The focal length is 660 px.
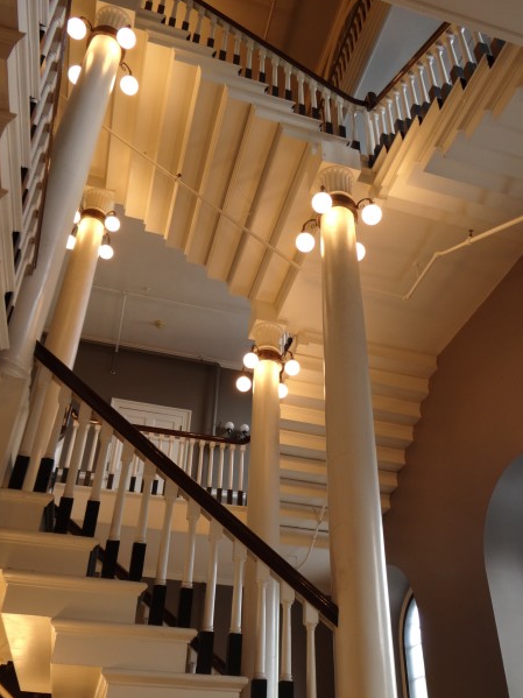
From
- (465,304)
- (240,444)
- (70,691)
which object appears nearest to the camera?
(70,691)

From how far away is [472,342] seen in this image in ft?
22.6

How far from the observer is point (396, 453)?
7594mm

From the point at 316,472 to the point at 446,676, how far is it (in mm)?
2418

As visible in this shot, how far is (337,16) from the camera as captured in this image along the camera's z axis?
9.95 m

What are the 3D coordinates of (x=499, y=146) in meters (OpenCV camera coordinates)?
(1.89, -1.61, 5.23)

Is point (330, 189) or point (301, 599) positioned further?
point (330, 189)

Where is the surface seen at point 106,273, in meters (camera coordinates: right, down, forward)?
(-2.40, -1.17, 10.26)

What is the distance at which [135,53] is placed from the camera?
5.89 m

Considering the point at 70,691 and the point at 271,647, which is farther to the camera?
the point at 271,647

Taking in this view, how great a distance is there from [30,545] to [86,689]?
0.79 meters

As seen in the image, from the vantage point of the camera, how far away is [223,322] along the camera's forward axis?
435 inches

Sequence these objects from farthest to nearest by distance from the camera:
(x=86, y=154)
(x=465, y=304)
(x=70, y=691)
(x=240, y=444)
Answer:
(x=240, y=444) > (x=465, y=304) > (x=86, y=154) > (x=70, y=691)

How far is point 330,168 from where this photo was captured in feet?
18.1

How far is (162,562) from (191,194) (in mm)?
4311

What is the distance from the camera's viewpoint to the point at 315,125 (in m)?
5.82

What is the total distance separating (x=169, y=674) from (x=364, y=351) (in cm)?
232

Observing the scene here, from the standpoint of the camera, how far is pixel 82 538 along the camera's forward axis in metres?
3.10

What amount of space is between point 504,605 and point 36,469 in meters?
4.32

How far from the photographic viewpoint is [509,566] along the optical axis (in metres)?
5.86

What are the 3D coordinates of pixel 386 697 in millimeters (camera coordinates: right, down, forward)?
(597, 1668, 3071)

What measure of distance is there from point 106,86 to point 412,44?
17.9 feet

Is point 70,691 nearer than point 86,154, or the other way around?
point 70,691
